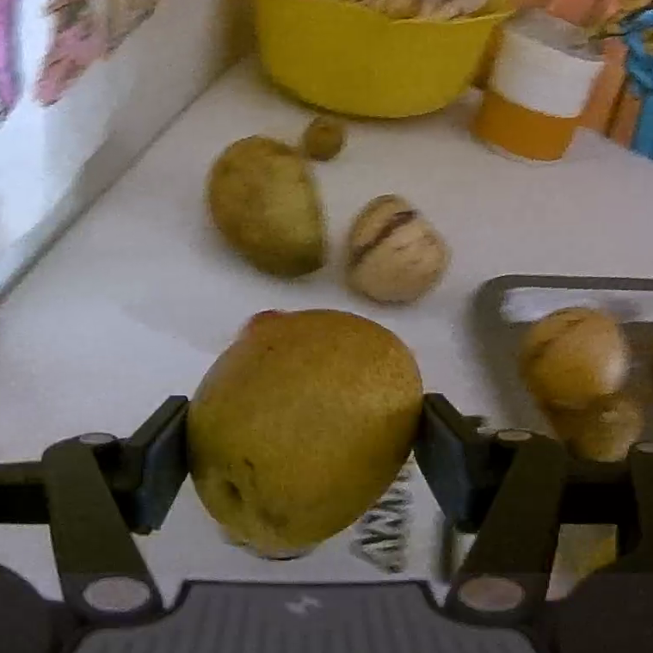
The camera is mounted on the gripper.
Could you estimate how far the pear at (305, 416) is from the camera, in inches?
About 4.9in.
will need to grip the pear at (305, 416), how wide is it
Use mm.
Looks like 57mm.
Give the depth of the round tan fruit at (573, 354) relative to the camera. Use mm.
I'd estimate 240mm.
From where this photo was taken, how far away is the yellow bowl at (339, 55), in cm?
The depth is 40.5cm.
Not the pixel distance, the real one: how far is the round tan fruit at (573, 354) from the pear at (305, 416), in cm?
About 15.8cm.
